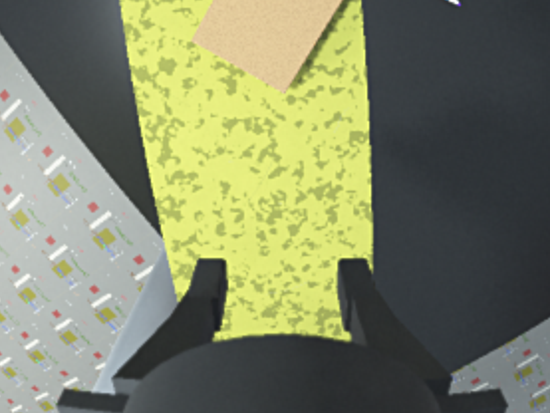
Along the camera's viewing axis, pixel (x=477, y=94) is 391 mm out.
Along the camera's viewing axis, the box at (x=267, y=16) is 344 mm out.
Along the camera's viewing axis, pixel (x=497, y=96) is 390 mm out.
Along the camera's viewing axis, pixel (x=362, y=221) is 447 mm out.
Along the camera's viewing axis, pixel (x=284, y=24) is 346 mm out.
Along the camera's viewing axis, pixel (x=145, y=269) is 1344 mm out.
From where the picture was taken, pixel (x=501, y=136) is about 405 mm away.
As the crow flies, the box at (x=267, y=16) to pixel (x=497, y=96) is 211 mm.
